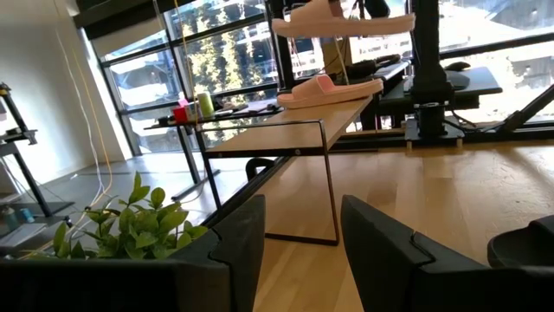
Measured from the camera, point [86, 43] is 3.82 metres away.
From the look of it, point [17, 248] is 2.35 metres from the camera.
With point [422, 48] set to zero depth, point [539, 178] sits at -0.17 metres.
